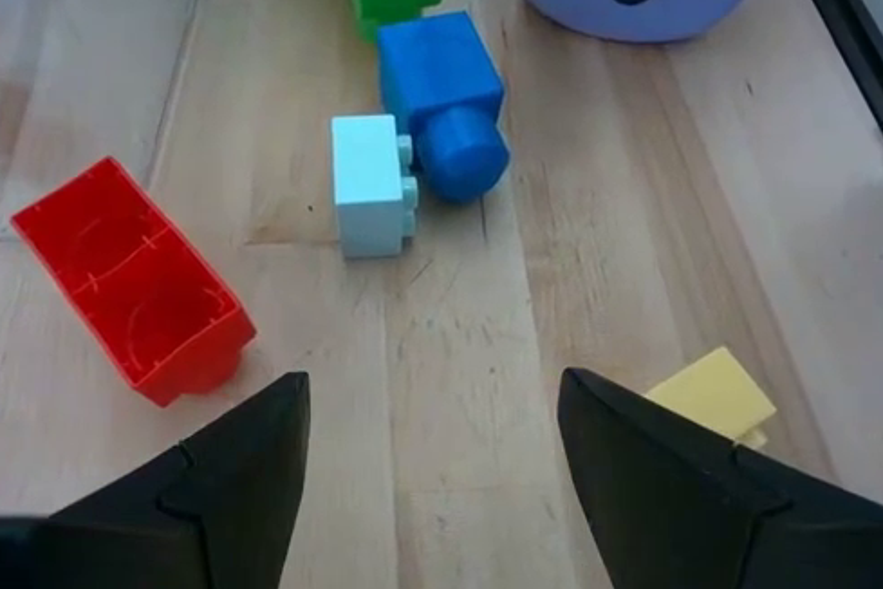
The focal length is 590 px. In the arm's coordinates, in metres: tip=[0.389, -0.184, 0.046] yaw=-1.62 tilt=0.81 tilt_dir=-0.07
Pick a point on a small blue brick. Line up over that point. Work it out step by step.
Small blue brick: at (443, 93)
Going straight down, the gripper lands at: (418, 454)
Offset right in the picture: about 0.008 m
Offset up in the picture: about 0.104 m
Picture right, in the arm's axes = (cos(yaw), sin(yaw)) = (cos(-1.62), sin(-1.62)) = (-0.049, -0.999)
Picture up, in the arm's axes = (-sin(yaw), cos(yaw)) = (0.999, -0.049)
Move = offset right * picture right + offset up * picture up = 0.008 * (-0.049, -0.999) + 0.104 * (0.999, -0.049) = (0.104, -0.013) m
Target = tip + move = (0.389, -0.184) + (0.104, -0.013) = (0.493, -0.197) m
Distance to move = sqrt(0.104^2 + (-0.013)^2) = 0.105 m
Lined up already (within 0.02 m)? 0.105 >= 0.02, so no
